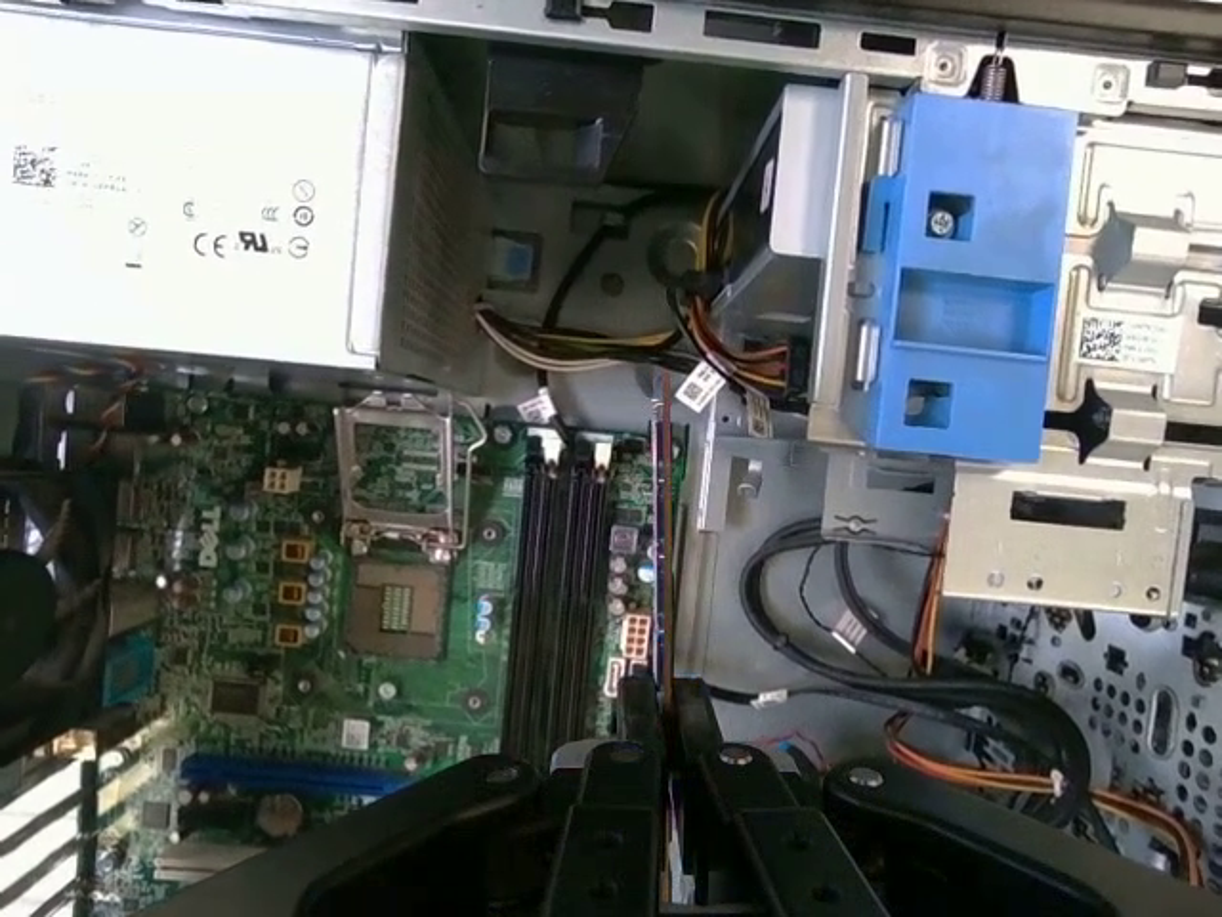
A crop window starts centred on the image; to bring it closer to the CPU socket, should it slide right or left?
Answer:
Left.
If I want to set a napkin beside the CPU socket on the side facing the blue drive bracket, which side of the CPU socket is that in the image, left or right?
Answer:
Right.
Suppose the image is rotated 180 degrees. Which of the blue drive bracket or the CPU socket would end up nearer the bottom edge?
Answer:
The blue drive bracket.
